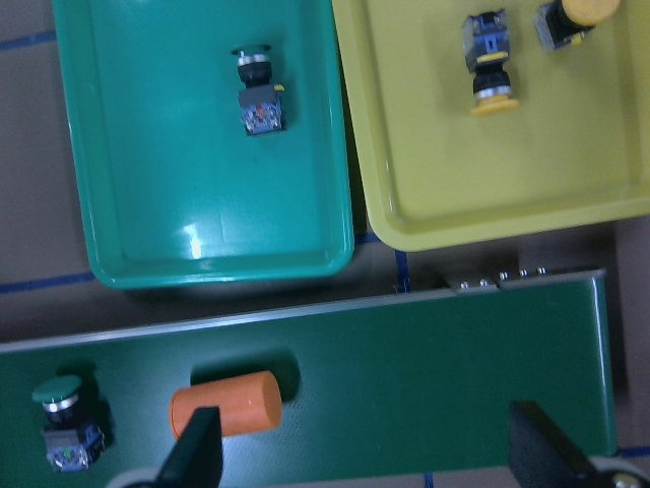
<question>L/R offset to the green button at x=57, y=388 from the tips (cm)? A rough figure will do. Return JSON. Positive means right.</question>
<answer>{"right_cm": -24}</answer>
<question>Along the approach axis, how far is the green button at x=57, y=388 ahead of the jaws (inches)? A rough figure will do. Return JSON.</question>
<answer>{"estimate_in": 9}</answer>
